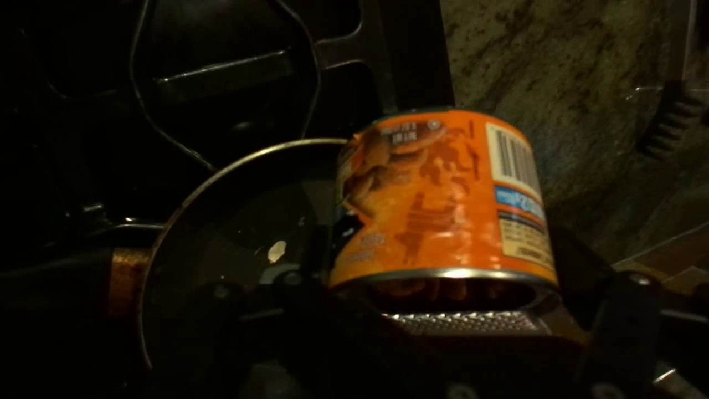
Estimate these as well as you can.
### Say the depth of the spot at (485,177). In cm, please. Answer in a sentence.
The camera sees the spot at (485,177) at a depth of 13.2 cm.

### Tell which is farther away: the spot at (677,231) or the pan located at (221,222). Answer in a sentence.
Measured from the camera, the farther of the spot at (677,231) and the pan located at (221,222) is the spot at (677,231).

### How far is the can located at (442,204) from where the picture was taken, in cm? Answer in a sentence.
The distance between the lens and the can located at (442,204) is 12.7 cm.

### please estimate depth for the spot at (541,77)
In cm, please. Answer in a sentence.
Looking through the camera, the spot at (541,77) is about 38.5 cm away.

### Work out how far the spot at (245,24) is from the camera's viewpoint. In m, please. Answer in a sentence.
The estimated depth of the spot at (245,24) from the camera is 0.271 m.

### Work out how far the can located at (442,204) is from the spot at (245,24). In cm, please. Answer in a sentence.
The distance from the can located at (442,204) to the spot at (245,24) is 21.2 cm.

